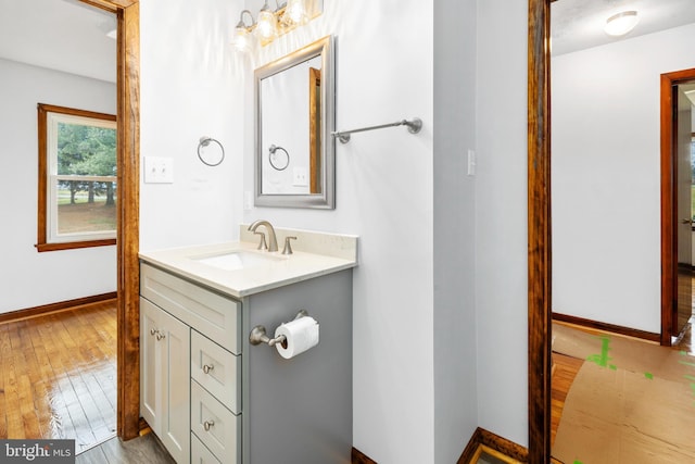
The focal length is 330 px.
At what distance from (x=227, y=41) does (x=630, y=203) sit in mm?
3012

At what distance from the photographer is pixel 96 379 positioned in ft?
6.79

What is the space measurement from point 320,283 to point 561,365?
186 cm

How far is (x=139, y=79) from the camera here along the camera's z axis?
1560mm

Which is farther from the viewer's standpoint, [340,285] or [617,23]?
[617,23]

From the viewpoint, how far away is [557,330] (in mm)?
2582

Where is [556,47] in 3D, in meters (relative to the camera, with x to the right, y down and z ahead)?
(1.47, -1.30, 2.33)

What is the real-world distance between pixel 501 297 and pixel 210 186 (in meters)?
1.59

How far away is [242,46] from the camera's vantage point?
5.87ft

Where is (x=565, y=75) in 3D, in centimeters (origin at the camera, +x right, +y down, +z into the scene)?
(161, -116, 246)

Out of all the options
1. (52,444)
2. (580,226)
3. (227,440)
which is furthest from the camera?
(580,226)

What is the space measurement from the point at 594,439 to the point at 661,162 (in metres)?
2.05

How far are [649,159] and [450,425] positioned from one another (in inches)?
99.6

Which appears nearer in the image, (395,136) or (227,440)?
(227,440)

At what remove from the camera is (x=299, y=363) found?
118cm

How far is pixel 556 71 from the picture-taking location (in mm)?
2471

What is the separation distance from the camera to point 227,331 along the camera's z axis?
3.41 ft

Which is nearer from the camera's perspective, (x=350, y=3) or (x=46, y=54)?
(x=350, y=3)

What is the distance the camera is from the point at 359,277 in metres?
1.39

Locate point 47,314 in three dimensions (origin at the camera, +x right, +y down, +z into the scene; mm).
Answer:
(-2903, 798, 3213)

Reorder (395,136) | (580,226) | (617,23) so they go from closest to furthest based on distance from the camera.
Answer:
(395,136) < (617,23) < (580,226)

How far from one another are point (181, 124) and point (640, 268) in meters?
3.26

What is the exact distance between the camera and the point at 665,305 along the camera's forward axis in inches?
94.8
